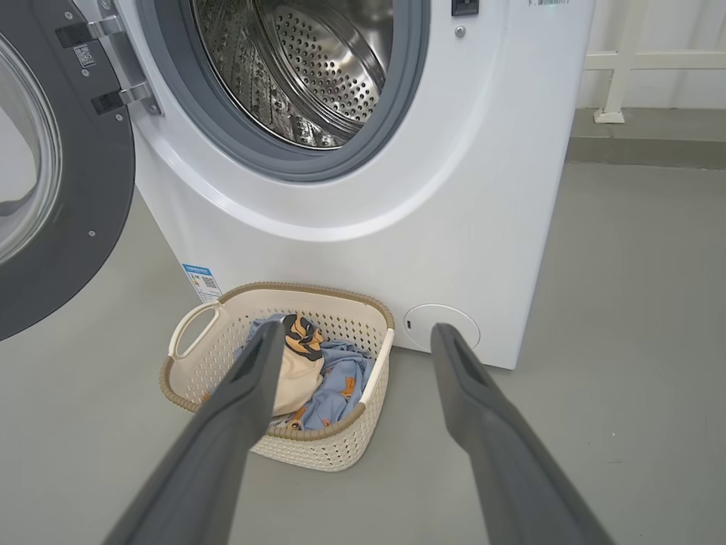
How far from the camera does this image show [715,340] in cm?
55.9

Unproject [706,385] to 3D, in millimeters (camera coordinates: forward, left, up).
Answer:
(506, -457, -151)

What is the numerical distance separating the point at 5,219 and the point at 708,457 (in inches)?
32.60

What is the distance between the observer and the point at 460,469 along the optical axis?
45.8 centimetres

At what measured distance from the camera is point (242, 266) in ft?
1.955

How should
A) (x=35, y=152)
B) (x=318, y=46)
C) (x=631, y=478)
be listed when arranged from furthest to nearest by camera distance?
1. (x=318, y=46)
2. (x=631, y=478)
3. (x=35, y=152)

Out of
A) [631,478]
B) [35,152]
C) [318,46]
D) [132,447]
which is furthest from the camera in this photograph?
[318,46]

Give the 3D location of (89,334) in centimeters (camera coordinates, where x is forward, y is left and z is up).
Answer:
(72.1, 55.2, -12.6)

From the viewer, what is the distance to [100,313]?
2.534 ft

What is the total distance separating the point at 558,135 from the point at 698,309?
502 millimetres

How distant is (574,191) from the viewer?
928 millimetres

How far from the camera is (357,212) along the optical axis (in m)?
0.464

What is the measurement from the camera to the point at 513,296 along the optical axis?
44.2 centimetres

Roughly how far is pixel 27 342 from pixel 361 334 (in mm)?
708

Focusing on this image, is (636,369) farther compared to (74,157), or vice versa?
(636,369)

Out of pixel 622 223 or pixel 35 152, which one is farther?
pixel 622 223

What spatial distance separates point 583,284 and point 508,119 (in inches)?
18.50

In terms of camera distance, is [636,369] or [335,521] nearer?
[335,521]

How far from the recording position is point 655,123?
0.973 metres

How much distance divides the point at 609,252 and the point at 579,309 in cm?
18.3

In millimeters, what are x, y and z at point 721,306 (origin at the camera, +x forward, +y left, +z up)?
(608, -572, -54)

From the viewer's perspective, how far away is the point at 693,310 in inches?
23.91

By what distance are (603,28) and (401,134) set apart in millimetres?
866
